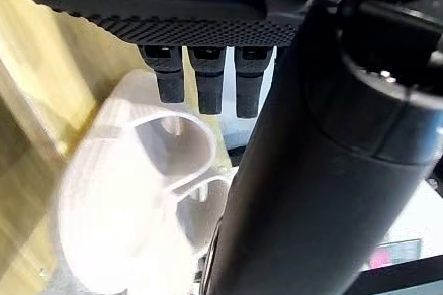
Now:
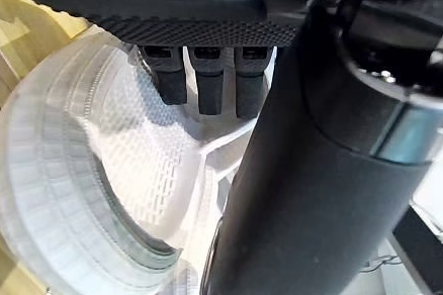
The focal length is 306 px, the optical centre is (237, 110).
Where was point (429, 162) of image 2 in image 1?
on the gripper
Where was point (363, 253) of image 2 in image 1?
on the gripper
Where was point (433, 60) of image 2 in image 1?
on the gripper
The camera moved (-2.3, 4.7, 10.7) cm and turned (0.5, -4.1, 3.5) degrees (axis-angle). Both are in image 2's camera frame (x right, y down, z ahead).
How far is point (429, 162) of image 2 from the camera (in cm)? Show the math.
In image 1: it moves with the camera, so can't triangulate
Depth ≈ 6.0 cm
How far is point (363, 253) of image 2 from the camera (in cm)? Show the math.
In image 1: it moves with the camera, so can't triangulate
Depth ≈ 7.1 cm
